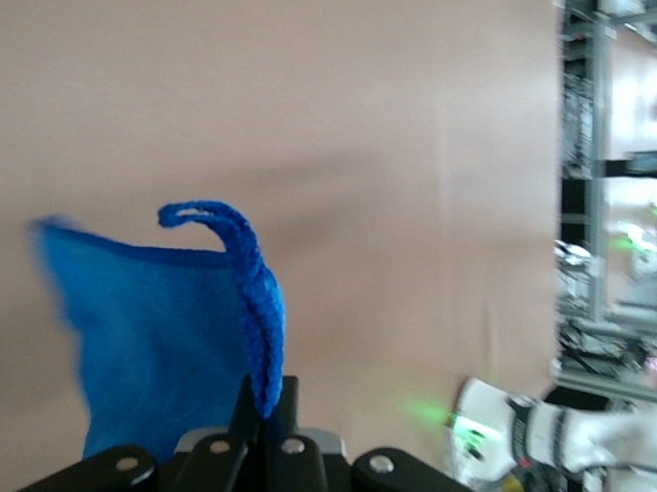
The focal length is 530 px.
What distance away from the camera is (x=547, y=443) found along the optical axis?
42.52 inches

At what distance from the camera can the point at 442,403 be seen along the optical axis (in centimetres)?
108.9

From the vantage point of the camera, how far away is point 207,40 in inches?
22.15

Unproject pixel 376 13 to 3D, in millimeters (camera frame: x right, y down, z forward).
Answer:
(74, -362, 813)

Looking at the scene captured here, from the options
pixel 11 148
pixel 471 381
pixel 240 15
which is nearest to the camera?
pixel 11 148

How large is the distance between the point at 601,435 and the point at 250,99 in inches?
36.88

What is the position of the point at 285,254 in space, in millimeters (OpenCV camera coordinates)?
(-56, 10, 689)

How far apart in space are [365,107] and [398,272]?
0.285 meters

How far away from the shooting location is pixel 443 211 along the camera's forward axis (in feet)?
3.401

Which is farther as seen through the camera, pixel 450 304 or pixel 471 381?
pixel 471 381

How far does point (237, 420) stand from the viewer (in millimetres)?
134

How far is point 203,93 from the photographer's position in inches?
22.23

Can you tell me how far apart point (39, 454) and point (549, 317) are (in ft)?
4.923

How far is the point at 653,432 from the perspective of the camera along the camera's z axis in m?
1.041

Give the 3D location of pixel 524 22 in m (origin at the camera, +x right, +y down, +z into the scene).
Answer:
(0.493, -0.563, 1.335)

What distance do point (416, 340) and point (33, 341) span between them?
26.95 inches

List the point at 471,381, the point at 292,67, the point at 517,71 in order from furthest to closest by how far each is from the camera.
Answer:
the point at 517,71 > the point at 471,381 > the point at 292,67

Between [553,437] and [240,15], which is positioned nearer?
[240,15]

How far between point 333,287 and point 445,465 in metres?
0.571

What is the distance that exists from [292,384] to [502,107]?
4.024 feet

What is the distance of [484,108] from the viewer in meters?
1.171

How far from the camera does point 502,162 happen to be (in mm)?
1272
